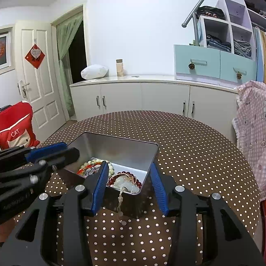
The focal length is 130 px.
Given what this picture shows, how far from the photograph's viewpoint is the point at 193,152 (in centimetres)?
25.5

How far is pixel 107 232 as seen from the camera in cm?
12.6

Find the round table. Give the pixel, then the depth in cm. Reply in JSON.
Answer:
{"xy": [190, 147], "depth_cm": 27.0}

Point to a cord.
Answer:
(120, 200)

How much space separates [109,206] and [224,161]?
242 millimetres

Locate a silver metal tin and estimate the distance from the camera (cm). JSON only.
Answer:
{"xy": [117, 149], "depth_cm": 21.6}

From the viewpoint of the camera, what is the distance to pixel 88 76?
1276 mm

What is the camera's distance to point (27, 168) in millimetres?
74

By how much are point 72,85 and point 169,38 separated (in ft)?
3.679

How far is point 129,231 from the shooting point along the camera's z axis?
128 mm

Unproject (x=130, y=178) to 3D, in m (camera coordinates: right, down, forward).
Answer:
(-0.003, 0.076, 0.201)

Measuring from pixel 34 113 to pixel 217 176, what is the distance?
202.0 cm

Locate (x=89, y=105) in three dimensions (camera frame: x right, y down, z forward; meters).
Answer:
(-0.431, -0.268, 1.178)

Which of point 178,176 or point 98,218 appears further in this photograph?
point 178,176

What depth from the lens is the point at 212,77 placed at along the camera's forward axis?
2.515ft

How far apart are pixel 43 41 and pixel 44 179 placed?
2299 mm

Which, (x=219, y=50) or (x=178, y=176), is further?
(x=219, y=50)

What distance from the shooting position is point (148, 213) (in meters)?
0.151

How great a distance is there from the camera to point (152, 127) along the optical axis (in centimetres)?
36.3

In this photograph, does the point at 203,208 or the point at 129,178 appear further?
the point at 129,178
